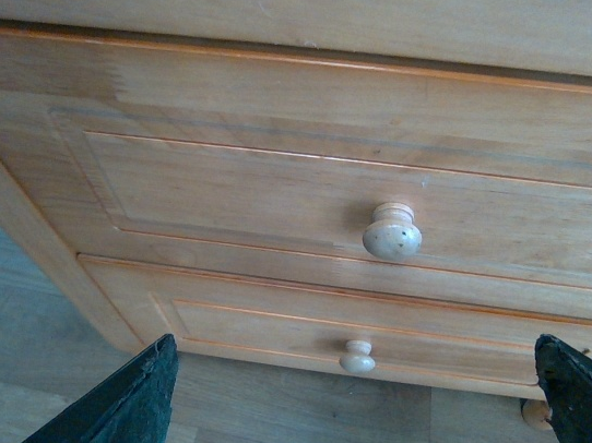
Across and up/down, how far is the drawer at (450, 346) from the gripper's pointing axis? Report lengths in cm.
right by 8.6, down by 13.8
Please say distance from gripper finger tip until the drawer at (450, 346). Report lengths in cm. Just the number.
22.1
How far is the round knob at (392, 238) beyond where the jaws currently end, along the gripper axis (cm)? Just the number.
8.0
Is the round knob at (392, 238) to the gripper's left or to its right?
right
